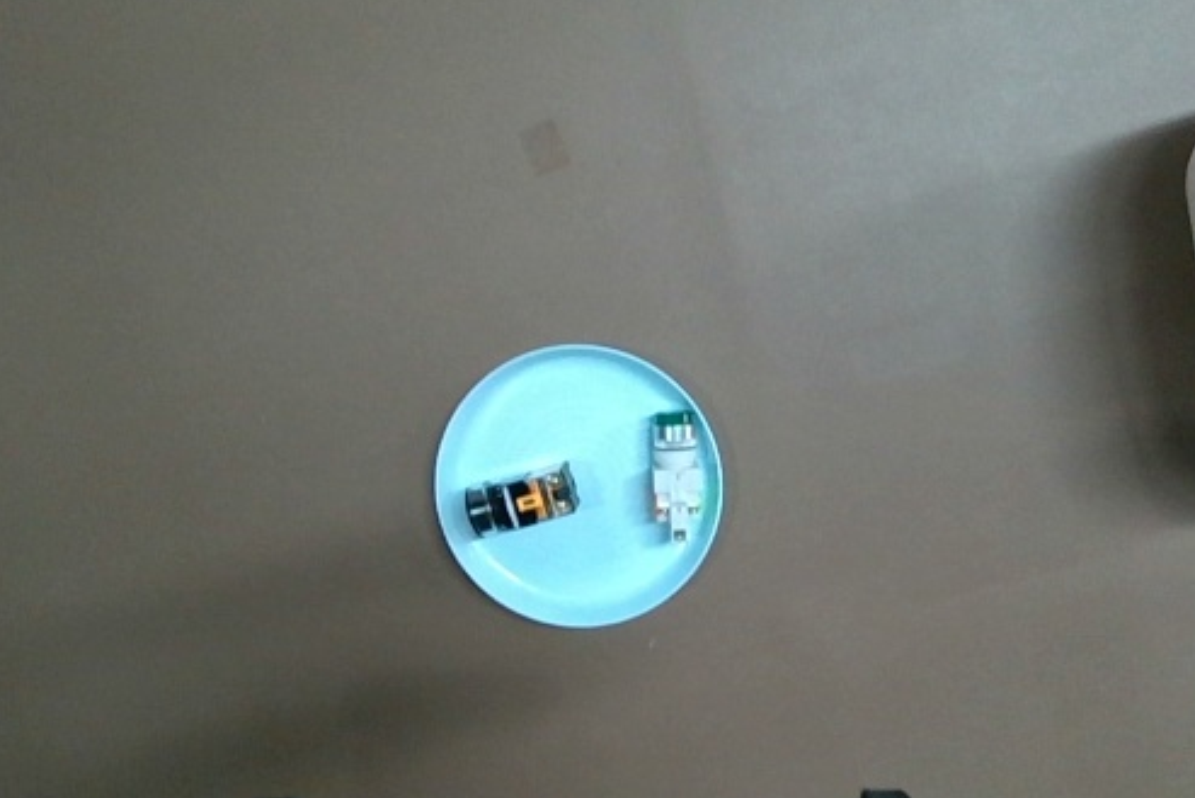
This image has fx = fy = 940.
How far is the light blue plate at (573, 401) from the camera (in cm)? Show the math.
Physical span ≈ 18.4 cm
Opposite edges: (437, 486), (721, 486)
Span in the image = 721 - 437 = 284 px
Depth = focal length × physical span / span in the image = 940 × 18.4 / 284 = 60.9 cm
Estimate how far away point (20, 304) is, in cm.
60.1
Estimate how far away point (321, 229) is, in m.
0.592
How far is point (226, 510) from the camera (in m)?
0.623
